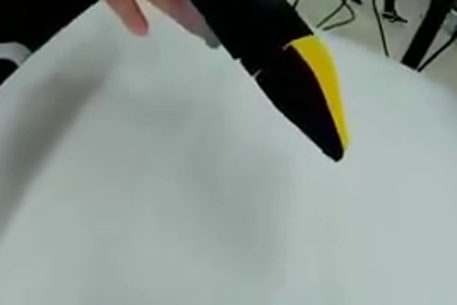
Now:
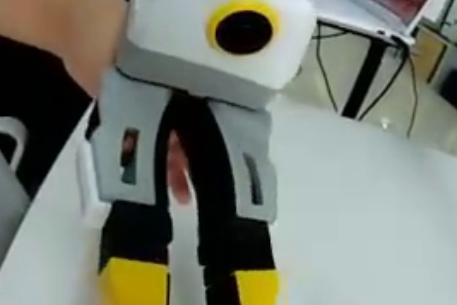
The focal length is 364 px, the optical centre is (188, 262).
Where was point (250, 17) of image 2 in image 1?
out of view
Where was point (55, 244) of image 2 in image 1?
out of view
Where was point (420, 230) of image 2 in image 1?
out of view
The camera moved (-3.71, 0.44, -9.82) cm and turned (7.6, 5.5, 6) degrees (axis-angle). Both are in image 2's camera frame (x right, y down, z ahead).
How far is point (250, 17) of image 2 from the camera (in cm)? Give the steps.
In image 1: out of view, so can't triangulate
Depth by eye ≈ 11.1 cm
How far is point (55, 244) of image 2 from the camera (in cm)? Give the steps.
In image 1: out of view, so can't triangulate
Depth by eye ≈ 26.0 cm
